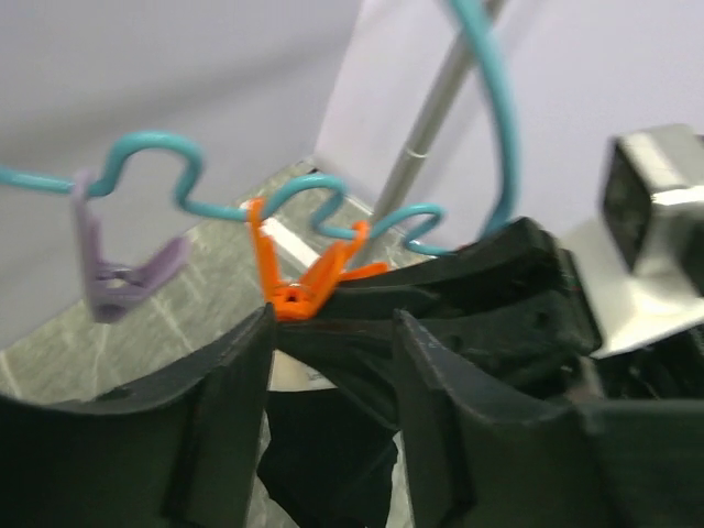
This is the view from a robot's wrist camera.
Identify whether the orange clip is left or right of the gripper in the image.

Left

would 1 cm of forward travel leave the gripper short of the orange clip

Yep

